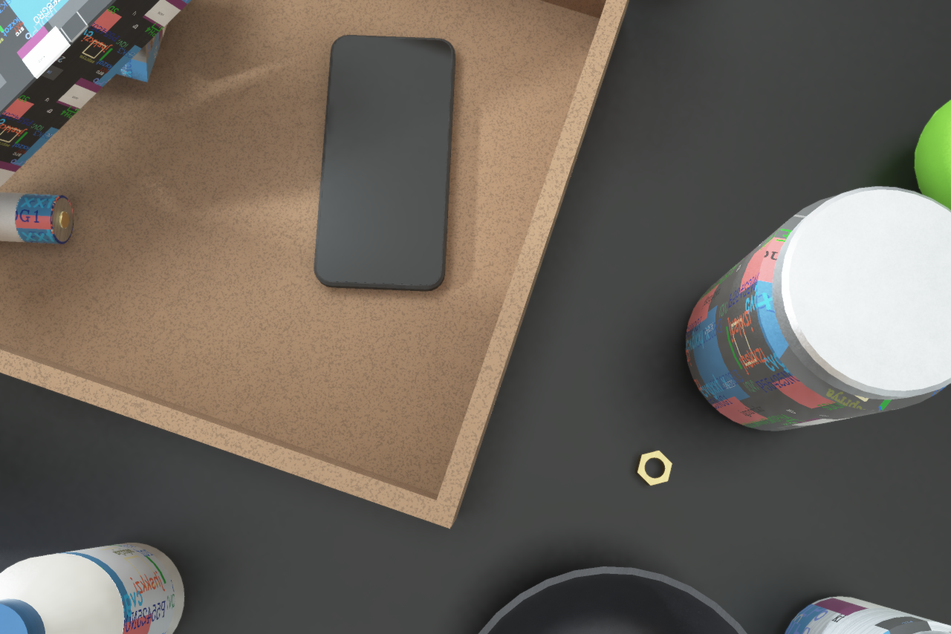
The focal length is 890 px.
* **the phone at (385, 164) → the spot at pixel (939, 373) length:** 290 mm
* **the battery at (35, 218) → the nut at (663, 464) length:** 349 mm
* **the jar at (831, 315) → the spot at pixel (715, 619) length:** 160 mm
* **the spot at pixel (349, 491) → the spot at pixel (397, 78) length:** 250 mm
